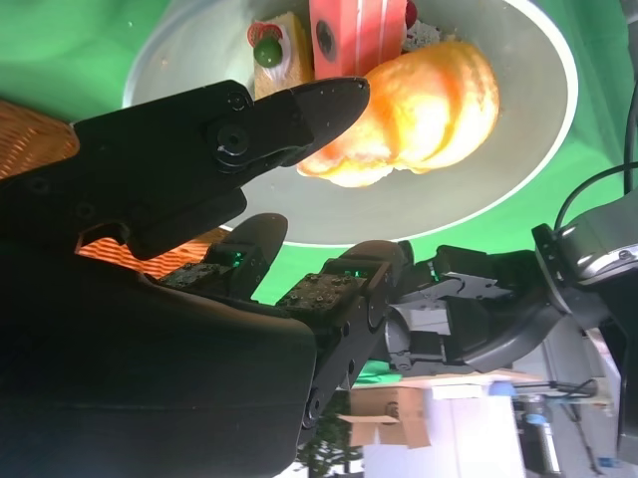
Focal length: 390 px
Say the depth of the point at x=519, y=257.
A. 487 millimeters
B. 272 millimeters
B. 272 millimeters
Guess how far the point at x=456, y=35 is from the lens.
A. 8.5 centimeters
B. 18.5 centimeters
B. 18.5 centimeters
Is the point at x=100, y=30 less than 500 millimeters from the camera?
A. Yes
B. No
A. Yes
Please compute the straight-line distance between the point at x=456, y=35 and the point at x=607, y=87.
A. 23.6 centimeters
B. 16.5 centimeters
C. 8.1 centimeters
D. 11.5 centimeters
B. 16.5 centimeters
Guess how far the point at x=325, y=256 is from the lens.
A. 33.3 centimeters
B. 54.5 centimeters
B. 54.5 centimeters
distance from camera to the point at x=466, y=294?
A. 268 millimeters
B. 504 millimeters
A. 268 millimeters
